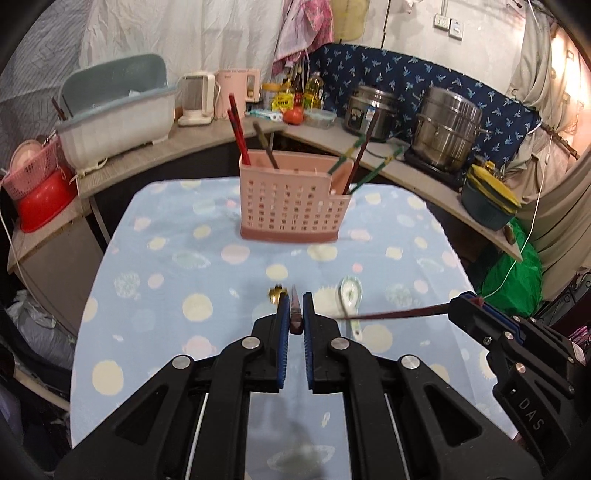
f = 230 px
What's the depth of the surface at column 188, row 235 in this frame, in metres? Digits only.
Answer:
0.391
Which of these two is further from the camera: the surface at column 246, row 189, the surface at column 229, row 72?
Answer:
surface at column 229, row 72
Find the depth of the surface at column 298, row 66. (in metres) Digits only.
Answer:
1.114
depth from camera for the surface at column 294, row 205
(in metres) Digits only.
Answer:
0.364
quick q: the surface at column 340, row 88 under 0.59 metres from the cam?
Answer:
No
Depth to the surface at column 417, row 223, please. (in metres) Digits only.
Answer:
0.502
